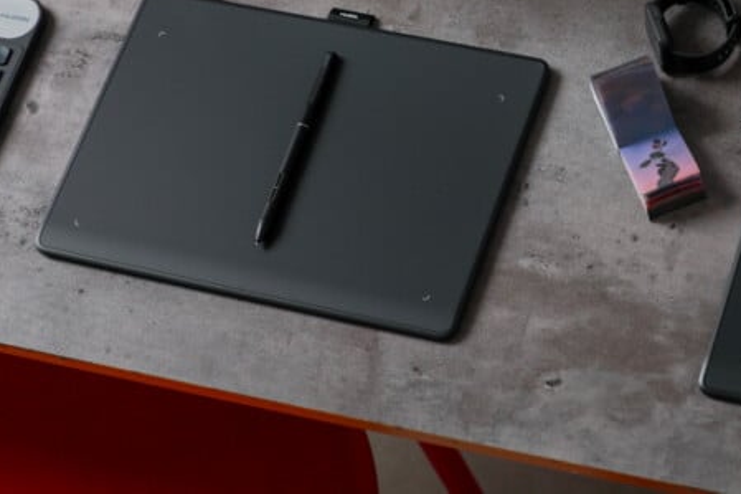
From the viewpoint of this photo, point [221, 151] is 1.66 m away.
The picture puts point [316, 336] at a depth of 1.59 m.
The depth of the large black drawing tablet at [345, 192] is 1.63 m.
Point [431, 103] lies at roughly 1.66 m from the camera.
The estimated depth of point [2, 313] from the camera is 1.62 m.
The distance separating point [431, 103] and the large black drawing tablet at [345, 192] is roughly 0.09 m.
